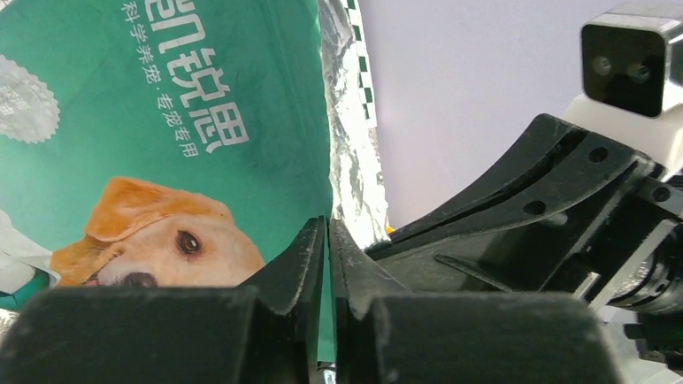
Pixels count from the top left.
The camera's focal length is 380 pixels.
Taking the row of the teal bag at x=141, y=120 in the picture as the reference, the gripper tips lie below it.
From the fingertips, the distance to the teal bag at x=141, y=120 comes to 9 cm.
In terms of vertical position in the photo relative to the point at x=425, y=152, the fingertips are further down.
